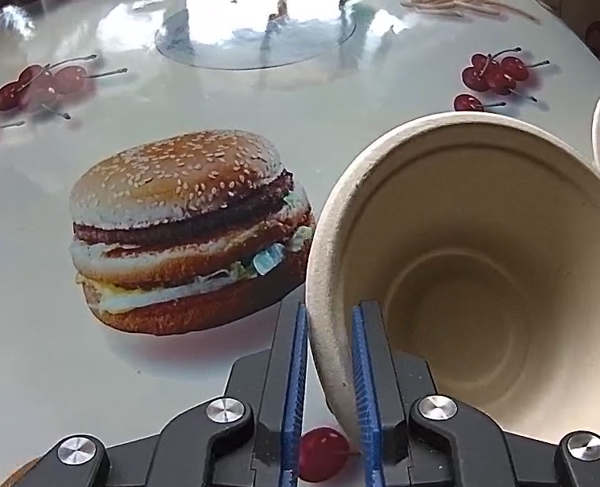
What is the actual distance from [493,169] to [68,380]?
0.541ft

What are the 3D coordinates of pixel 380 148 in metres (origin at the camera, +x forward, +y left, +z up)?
(0.141, -0.024, 0.028)

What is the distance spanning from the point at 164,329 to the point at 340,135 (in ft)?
0.372

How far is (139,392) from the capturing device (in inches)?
5.97

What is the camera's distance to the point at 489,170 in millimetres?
159

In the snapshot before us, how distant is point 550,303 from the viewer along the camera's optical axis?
168mm

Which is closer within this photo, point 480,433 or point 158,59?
point 480,433

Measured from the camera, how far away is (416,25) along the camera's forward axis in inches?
10.13

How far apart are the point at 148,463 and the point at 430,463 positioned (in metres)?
0.047

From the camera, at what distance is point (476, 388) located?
16.5 centimetres

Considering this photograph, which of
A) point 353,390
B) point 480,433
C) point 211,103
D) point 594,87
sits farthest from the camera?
point 594,87

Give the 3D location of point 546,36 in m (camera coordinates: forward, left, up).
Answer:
(0.267, -0.163, 0.133)

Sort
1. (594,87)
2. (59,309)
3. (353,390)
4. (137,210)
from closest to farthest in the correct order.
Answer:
(353,390) → (59,309) → (137,210) → (594,87)

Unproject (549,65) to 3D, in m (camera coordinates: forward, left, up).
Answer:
(0.255, -0.154, 0.107)

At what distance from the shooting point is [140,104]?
202mm

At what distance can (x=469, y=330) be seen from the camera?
17.2 cm

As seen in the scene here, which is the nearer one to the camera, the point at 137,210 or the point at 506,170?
the point at 506,170

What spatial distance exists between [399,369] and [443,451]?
0.93 inches

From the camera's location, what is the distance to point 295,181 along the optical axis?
19.8 cm

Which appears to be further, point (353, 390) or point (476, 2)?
point (476, 2)

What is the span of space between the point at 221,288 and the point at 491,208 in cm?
10.2

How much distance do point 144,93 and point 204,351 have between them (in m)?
0.119

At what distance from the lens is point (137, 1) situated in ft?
0.764
